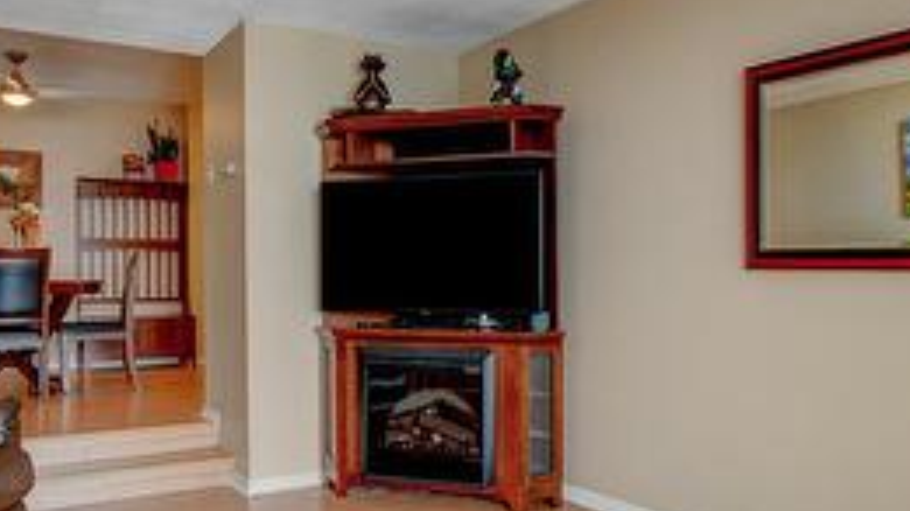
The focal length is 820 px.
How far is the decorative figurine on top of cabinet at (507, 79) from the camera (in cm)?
394.9
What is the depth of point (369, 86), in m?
4.215
